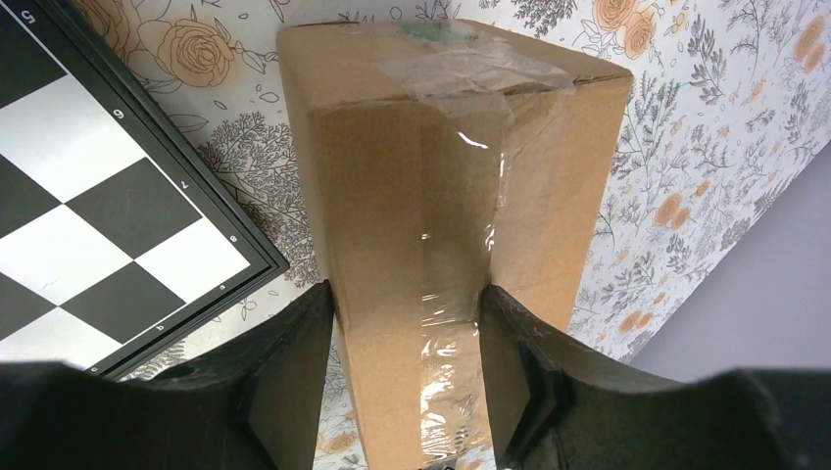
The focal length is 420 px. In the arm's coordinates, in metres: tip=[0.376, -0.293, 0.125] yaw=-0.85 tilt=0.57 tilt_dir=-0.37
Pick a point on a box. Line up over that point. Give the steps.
Box: pixel (454, 117)
Spot straight below the gripper: (411, 292)
Offset right in the picture ≈ 0.004 m
Offset up in the picture ≈ 0.067 m
Picture right, in the arm's axes = (cos(yaw), sin(yaw)) = (cos(-0.85), sin(-0.85)) = (0.660, -0.751)
Picture up, in the arm's axes = (-sin(yaw), cos(yaw)) = (0.751, 0.660)
Move = offset right × picture right + offset up × picture up = 0.004 × (0.660, -0.751) + 0.067 × (0.751, 0.660) = (0.053, 0.041) m
Target = tip + move = (0.376, -0.293) + (0.053, 0.041) = (0.429, -0.252) m
Length of the move = √(0.053² + 0.041²) = 0.067 m
Lined up already (within 0.02 m)? 0.067 ≥ 0.02, so no
